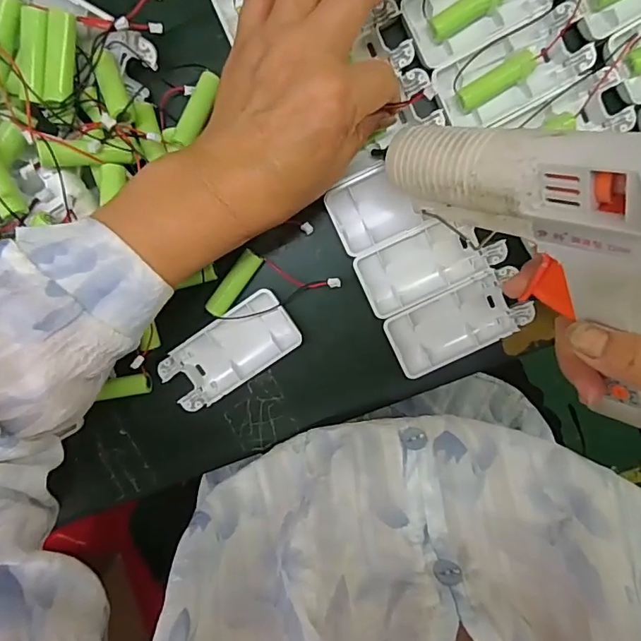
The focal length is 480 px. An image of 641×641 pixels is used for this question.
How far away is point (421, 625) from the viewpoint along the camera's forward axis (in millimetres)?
199

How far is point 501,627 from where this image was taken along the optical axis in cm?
19.9

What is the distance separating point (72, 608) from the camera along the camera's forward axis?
213 mm

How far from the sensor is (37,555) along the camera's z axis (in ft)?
0.667

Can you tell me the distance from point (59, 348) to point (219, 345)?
0.129 meters

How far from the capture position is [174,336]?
1.077 ft

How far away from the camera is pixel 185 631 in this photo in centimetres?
19.2

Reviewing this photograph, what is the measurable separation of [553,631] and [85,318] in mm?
246

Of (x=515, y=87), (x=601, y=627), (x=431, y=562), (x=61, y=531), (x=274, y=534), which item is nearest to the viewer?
(x=601, y=627)

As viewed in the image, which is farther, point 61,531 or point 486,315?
point 61,531

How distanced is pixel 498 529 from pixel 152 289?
210 mm

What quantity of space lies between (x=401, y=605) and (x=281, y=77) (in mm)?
247

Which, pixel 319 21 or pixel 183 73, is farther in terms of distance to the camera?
pixel 183 73

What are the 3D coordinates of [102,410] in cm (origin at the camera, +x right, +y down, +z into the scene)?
(-15.7, 6.5, 34.4)

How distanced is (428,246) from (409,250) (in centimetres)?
1.3

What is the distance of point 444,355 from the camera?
32.9cm

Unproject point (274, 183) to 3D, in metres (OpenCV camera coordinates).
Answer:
(-0.023, -0.068, 0.239)

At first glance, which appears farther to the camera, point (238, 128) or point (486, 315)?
point (486, 315)

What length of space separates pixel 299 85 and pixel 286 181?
1.74 inches

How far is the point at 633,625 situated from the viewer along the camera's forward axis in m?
0.189

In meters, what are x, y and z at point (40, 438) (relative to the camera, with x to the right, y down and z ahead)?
(-0.144, 0.061, 0.246)

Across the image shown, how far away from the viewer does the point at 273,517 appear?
0.261m

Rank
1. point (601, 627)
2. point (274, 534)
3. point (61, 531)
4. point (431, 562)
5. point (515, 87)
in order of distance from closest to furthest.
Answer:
point (601, 627) → point (431, 562) → point (274, 534) → point (515, 87) → point (61, 531)
